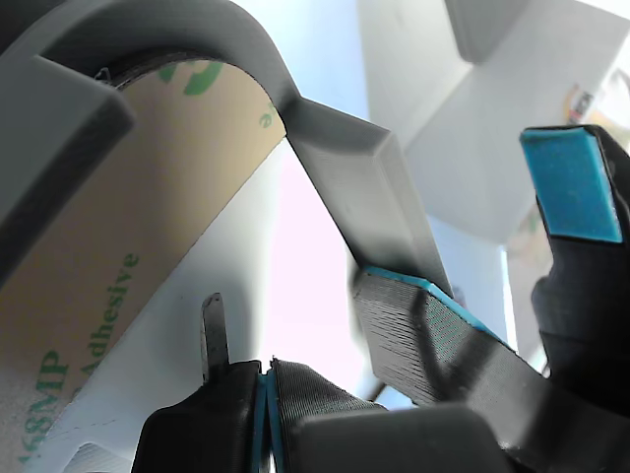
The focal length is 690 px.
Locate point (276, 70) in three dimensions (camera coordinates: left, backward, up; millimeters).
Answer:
(9, -115, 32)

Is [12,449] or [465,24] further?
[465,24]

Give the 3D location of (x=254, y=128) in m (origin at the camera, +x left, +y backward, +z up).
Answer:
(0.011, -0.107, 0.020)

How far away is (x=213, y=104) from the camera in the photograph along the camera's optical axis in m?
0.097

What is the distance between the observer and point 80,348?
97 millimetres

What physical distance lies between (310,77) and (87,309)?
18.4 centimetres

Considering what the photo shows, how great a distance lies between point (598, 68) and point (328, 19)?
0.553ft

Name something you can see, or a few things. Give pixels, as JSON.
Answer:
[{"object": "film", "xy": [117, 228]}]

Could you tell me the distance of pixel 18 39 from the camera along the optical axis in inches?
3.24

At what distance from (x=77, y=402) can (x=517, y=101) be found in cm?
29.1

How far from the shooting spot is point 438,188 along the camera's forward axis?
322 millimetres

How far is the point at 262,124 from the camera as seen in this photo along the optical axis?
0.354 feet

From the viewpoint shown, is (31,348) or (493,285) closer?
(31,348)

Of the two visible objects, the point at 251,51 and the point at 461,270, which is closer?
the point at 251,51

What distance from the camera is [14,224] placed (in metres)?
0.064

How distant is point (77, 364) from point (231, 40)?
5.7cm

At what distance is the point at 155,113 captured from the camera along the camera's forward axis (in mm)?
90

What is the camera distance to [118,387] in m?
0.108
